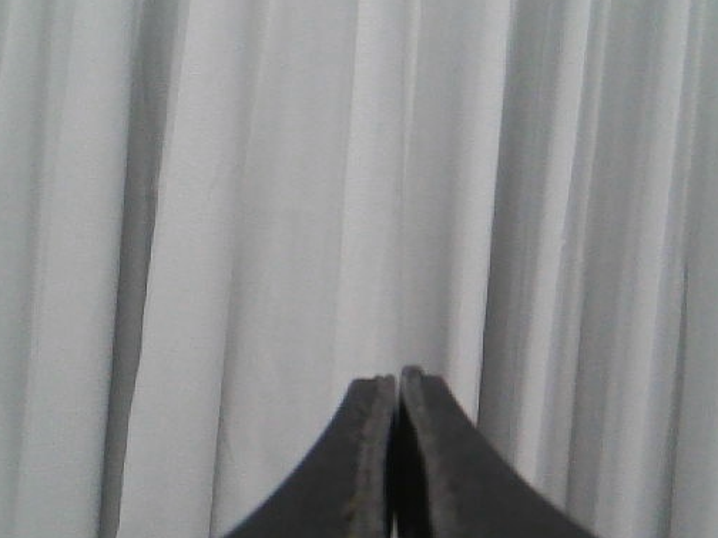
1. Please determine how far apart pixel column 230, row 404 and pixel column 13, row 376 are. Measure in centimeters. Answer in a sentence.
The estimated distance from pixel column 13, row 376 to pixel column 230, row 404 is 20.1cm.
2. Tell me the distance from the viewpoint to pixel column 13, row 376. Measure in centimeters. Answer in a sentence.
Pixel column 13, row 376 lies at roughly 68.0cm from the camera.
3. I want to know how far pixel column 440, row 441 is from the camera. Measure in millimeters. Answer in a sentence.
Looking through the camera, pixel column 440, row 441 is about 95mm away.
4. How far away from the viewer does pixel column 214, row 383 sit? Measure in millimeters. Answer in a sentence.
Seen from the camera, pixel column 214, row 383 lies at a depth of 664mm.
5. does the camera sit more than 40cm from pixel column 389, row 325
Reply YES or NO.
YES
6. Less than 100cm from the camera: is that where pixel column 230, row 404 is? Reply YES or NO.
YES
